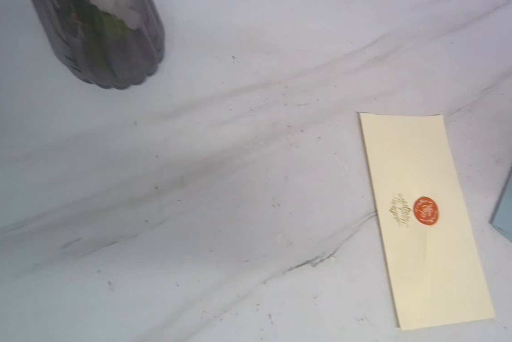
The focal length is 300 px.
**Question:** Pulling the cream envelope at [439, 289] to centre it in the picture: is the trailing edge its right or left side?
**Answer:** right

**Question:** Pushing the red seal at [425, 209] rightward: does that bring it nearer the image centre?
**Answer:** no

